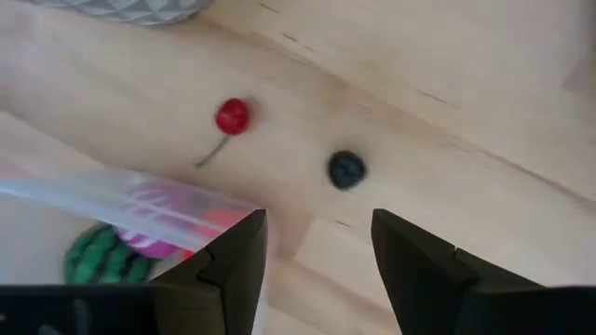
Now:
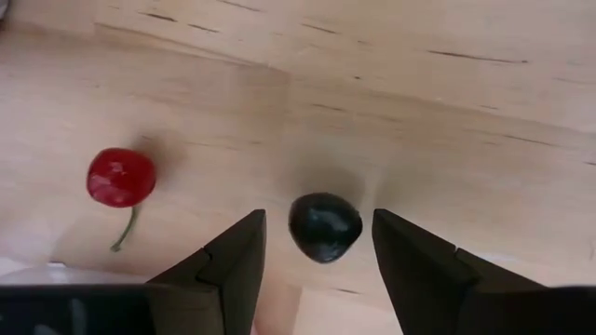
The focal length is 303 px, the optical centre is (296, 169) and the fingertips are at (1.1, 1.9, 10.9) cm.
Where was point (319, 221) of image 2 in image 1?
[343, 165]
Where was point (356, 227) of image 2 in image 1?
[363, 171]
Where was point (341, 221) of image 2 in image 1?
[355, 166]
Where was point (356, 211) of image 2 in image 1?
[363, 163]
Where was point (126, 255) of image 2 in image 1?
[200, 172]
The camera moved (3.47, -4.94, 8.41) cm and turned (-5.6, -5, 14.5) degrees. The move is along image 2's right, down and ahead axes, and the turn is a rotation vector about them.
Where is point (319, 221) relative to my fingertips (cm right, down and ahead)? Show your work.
Match in image 1: (343, 165)
Lens distortion: small
Corrected for the turn = (343, 165) rotated by (5.6, 5, -14.5) degrees = (364, 120)
Shift in y = 120 − 221 = -101 px
Pixels from centre = 120 − 169 = -49 px
Depth = (focal length × move down − pixels from centre × move ahead) / shift = (303 × (-4.94) − (-49) × 8.41) / (-101) = (-1496.82 − (-412.09)) / (-101) = -1084.73 / (-101) = 10.7 cm
Right of the camera = (x − centre x) × depth / focal length = (319 − 296) × 10.7 / 303 = 0.8 cm
Down from the camera = (y − centre y) × depth / focal length = (221 − 169) × 10.7 / 303 = 1.8 cm
From the fingertips = (right, down, depth) − fingertips = (0.8, 1.8, 10.7) − (1.1, 1.9, 10.9) = (-0.3, -0.1, -0.2) cm
Between the fingers? yes
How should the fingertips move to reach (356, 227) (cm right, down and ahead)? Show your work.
Match in image 1: (363, 171)
Lens distortion: small
Corrected for the turn = (363, 171) rotated by (5.6, 5, -14.5) degrees = (386, 121)
Shift in y = 121 − 227 = -106 px
Pixels from centre = 121 − 169 = -48 px
Depth = (focal length × move down − pixels from centre × move ahead) / shift = (303 × (-4.94) − (-48) × 8.41) / (-106) = (-1496.82 − (-403.68)) / (-106) = -1093.14 / (-106) = 10.3 cm
Right of the camera = (x − centre x) × depth / focal length = (356 − 296) × 10.3 / 303 = 2.0 cm
Down from the camera = (y − centre y) × depth / focal length = (227 − 169) × 10.3 / 303 = 2.0 cm
From the fingertips = (right, down, depth) − fingertips = (2.0, 2.0, 10.3) − (1.1, 1.9, 10.9) = (0.9, 0.1, -0.6) cm
Between the fingers? yes
